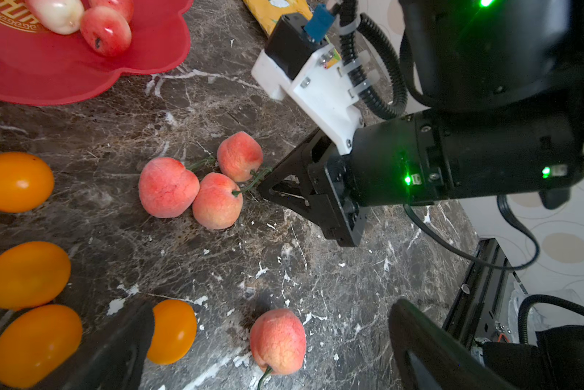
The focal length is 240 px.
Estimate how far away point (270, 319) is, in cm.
17.9
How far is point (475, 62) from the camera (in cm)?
10.3
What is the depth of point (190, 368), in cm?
16.8
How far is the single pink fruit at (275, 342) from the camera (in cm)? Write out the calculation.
Real size ≈ 4.2 cm
Edges: (250, 347), (306, 338)
Size in pixels = sqrt((306 - 250)^2 + (347 - 338)^2) = 57 px
Depth = focal length * real size / size in pixels = 240 * 4.2 / 57 = 17.7 cm
